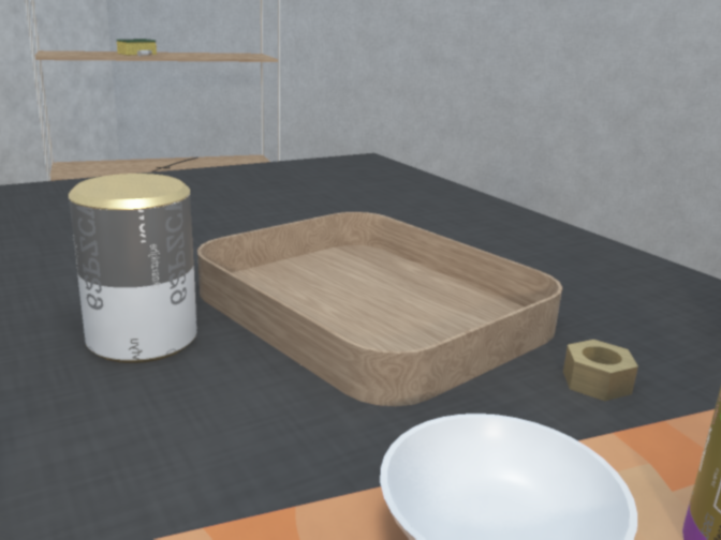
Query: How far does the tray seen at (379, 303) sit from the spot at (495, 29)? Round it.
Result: 2.26 meters.
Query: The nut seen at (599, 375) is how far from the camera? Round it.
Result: 0.42 meters.
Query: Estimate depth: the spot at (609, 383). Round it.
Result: 0.42 meters.
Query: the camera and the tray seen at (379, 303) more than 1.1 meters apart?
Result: No.
